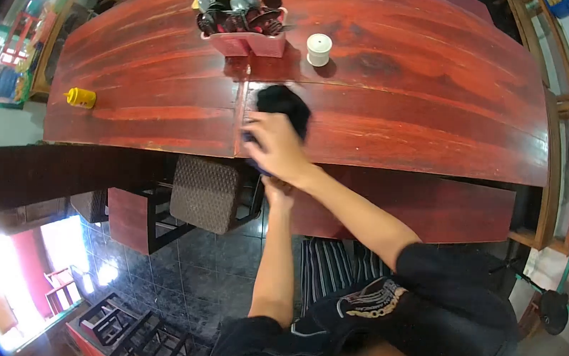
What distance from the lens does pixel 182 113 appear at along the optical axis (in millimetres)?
497

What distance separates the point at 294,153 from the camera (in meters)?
0.389

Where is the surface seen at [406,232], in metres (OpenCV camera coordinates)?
(0.201, 0.091, 0.317)

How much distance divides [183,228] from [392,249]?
1.064 metres

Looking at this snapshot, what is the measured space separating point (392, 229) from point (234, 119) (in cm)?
40.4

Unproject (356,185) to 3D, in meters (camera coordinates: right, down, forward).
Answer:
(0.264, 0.027, 0.784)

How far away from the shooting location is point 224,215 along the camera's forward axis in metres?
0.811

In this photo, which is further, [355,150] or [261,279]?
[355,150]

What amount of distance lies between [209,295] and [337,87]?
160.4 centimetres

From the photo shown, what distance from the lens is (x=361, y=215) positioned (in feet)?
1.194

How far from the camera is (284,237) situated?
0.444 metres

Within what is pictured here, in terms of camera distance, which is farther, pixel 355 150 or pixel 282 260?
pixel 355 150

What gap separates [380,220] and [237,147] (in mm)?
335

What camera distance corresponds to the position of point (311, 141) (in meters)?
0.464

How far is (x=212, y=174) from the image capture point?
801mm

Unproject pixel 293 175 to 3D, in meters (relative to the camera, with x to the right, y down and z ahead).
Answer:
(0.016, -0.005, 0.382)

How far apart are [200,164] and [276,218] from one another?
475 mm

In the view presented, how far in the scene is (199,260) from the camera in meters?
1.387

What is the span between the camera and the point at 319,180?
0.384 m

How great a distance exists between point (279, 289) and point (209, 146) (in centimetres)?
35.0
